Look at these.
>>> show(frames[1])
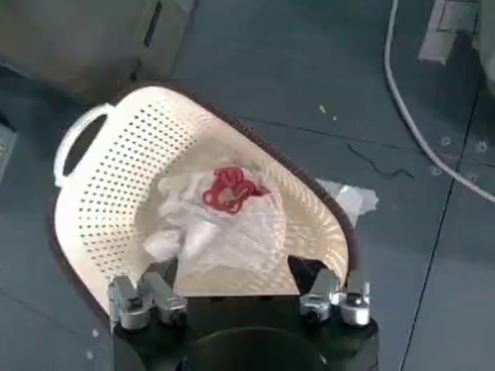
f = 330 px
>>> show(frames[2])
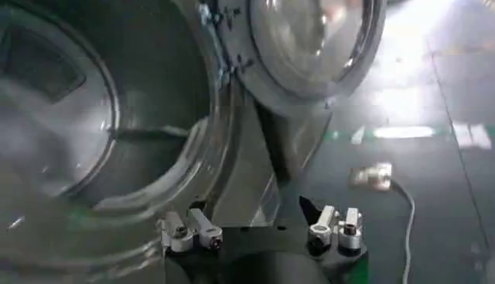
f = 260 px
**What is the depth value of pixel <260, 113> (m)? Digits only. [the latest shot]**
0.782

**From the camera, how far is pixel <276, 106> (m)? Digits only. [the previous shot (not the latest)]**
0.554

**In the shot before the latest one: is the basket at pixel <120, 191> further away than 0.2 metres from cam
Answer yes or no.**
Yes

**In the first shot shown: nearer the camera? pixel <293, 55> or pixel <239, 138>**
pixel <239, 138>

